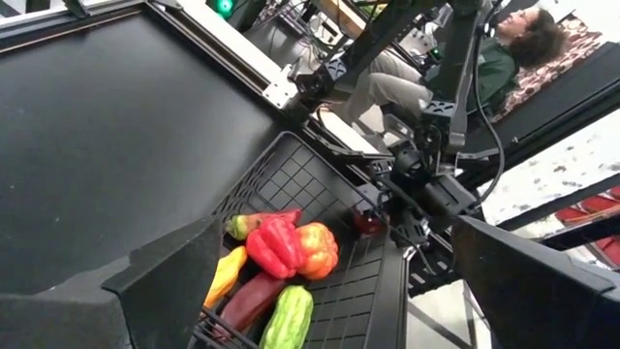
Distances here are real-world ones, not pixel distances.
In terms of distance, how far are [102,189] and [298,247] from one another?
0.257m

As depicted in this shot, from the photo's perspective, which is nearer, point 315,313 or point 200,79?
point 315,313

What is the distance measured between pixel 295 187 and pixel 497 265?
1.673 feet

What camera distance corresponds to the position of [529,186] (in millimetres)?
2499

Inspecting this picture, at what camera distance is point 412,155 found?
19.33 inches

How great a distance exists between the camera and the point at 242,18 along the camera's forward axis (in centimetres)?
191.7

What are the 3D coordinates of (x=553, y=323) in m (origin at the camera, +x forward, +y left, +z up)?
(0.068, -0.053, -0.032)

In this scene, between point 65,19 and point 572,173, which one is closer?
point 65,19

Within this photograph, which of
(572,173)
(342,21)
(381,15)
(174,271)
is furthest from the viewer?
(572,173)

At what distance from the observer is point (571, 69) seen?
3045mm

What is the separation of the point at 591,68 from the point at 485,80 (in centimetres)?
220.5

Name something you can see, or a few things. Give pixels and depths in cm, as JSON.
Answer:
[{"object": "red apple", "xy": [366, 222], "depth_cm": 57.3}]

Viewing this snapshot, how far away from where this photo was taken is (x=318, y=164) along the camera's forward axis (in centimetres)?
66.7

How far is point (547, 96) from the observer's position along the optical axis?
9.916 ft

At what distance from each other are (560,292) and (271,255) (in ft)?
1.182

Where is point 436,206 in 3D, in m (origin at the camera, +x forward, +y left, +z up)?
(0.473, -0.188, -0.043)

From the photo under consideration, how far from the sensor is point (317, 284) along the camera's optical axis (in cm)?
48.9

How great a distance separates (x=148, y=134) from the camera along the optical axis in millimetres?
464
